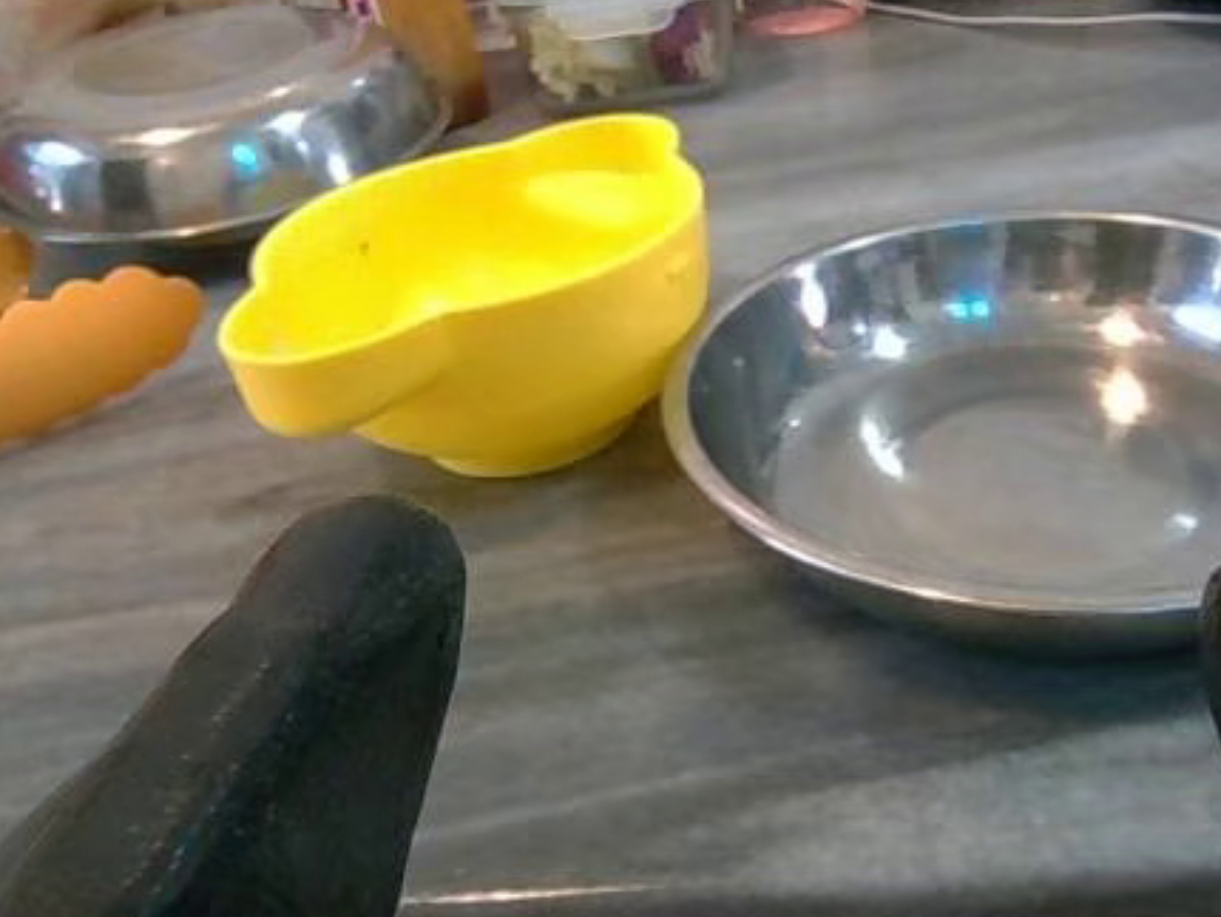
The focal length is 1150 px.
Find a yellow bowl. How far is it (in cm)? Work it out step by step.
Position in the image: (475, 308)
Endpoints: (236, 379), (704, 258)
Size in pixels = sqrt((704 - 236)^2 + (379 - 258)^2) = 483 px
Actual size: about 10.3 cm
Distance = focal length * actual size / size in pixels = 1150 * 10.3 / 483 = 24.5 cm
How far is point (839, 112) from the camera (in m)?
0.481
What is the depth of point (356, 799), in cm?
7.6
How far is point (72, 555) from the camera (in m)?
0.278
